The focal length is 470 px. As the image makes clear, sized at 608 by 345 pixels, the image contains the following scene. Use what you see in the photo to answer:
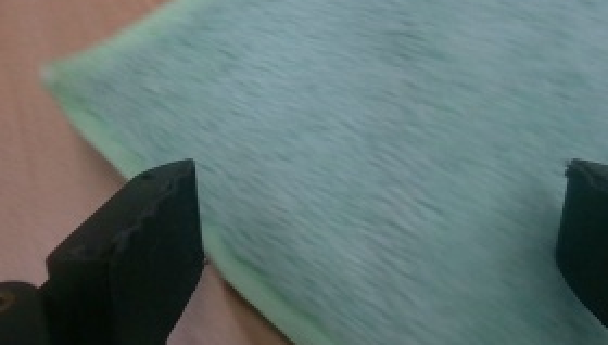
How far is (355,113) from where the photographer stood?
0.403ft

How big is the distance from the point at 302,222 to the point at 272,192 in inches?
0.44

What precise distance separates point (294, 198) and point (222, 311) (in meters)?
0.031

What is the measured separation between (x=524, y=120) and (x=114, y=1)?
0.421 feet

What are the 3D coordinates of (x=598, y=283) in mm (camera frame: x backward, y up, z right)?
(-76, -19, 49)

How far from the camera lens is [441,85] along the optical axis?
12.2 centimetres

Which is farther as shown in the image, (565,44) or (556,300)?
(565,44)

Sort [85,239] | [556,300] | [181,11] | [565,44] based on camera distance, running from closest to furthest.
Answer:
[85,239]
[556,300]
[565,44]
[181,11]

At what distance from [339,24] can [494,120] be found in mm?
52

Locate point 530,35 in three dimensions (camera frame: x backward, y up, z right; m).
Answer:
(-0.124, 0.038, 0.062)

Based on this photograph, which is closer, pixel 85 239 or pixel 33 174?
pixel 85 239

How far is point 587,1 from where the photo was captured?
125mm

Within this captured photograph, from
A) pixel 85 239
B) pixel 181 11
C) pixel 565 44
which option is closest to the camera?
pixel 85 239

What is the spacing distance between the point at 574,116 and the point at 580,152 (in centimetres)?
1.0

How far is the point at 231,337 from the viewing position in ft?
0.348

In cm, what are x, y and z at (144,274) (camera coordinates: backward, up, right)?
(-7.1, -1.5, -2.3)

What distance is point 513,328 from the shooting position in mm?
98

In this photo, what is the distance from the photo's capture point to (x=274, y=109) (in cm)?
12.7

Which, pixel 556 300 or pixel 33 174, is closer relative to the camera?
pixel 556 300

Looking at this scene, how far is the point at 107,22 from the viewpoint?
0.488 ft

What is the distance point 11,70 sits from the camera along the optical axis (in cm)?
14.7

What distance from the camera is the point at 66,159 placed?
0.131 m

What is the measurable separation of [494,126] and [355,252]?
4.7 cm
